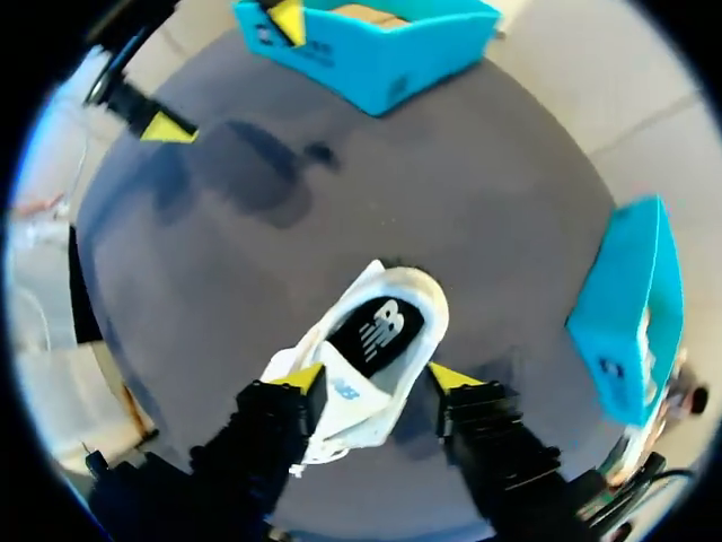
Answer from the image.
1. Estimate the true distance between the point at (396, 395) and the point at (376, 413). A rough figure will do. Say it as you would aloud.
two centimetres
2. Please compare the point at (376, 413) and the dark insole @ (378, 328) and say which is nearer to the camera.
the point at (376, 413)
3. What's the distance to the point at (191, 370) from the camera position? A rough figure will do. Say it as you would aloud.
twenty-four centimetres
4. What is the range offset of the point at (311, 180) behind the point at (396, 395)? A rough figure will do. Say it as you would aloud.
nine centimetres
